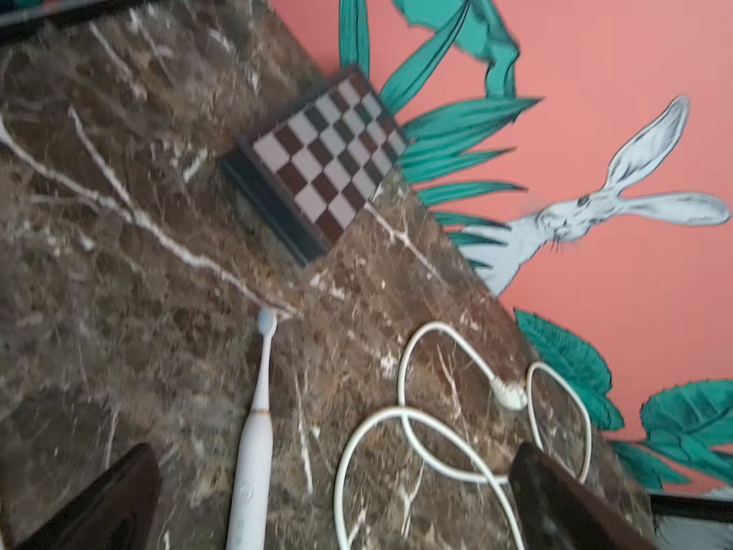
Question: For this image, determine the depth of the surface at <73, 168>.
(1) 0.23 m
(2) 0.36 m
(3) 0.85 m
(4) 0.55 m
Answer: (1) 0.23 m

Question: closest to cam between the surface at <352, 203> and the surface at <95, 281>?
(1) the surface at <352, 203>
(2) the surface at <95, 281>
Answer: (2) the surface at <95, 281>

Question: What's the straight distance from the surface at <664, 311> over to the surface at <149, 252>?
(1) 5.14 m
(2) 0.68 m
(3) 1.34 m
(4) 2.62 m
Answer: (2) 0.68 m

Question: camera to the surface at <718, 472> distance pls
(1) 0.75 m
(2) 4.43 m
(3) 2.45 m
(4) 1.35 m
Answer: (1) 0.75 m

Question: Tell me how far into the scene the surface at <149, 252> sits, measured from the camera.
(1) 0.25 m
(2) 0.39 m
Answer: (1) 0.25 m

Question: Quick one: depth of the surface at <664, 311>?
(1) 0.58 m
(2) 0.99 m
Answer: (1) 0.58 m

